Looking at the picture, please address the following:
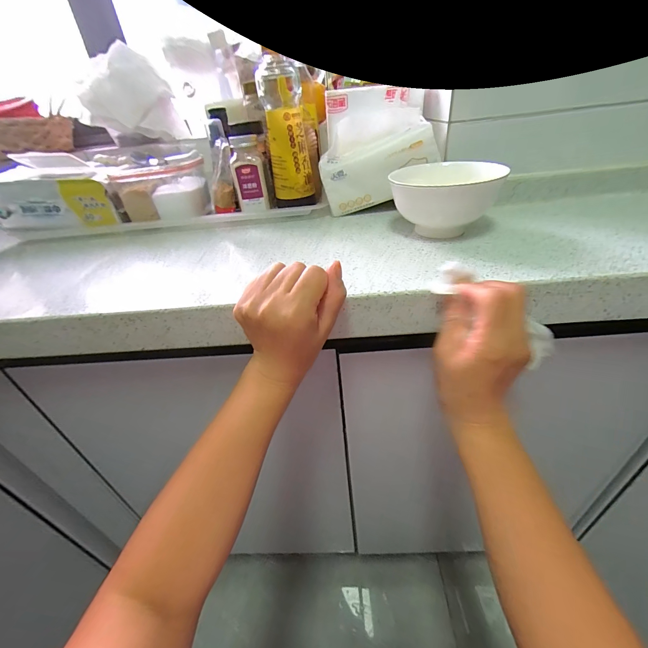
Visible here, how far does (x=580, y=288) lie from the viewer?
27.6 cm

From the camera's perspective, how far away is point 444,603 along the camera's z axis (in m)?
0.705

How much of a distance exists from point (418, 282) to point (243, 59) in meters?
0.694

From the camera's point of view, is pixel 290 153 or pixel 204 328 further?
pixel 290 153

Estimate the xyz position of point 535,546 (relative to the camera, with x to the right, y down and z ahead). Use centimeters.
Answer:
(16.1, 17.0, 23.9)

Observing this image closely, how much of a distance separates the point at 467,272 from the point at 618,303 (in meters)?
0.148

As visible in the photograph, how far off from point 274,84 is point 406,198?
10.41 inches

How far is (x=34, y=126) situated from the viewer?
719 mm

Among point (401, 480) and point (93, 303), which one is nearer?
point (93, 303)

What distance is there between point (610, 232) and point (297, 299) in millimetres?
358

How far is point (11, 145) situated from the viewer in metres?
0.717

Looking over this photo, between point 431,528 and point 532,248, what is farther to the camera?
point 431,528

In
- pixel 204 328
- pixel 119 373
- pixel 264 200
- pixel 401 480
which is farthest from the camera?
pixel 401 480

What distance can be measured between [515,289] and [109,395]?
25.22 inches

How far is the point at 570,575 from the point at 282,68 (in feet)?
1.998

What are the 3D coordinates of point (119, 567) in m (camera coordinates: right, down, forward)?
(-0.154, 0.183, 0.236)

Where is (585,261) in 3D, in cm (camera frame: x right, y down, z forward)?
(24.6, -5.9, 29.4)

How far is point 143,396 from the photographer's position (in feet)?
2.038

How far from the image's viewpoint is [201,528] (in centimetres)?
24.6

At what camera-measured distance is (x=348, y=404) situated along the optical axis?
0.413m

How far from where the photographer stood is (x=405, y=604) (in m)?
0.724

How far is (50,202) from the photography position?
1.625 feet

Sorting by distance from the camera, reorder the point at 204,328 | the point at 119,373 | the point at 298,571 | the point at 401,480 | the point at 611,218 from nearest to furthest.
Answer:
the point at 204,328 → the point at 611,218 → the point at 119,373 → the point at 401,480 → the point at 298,571
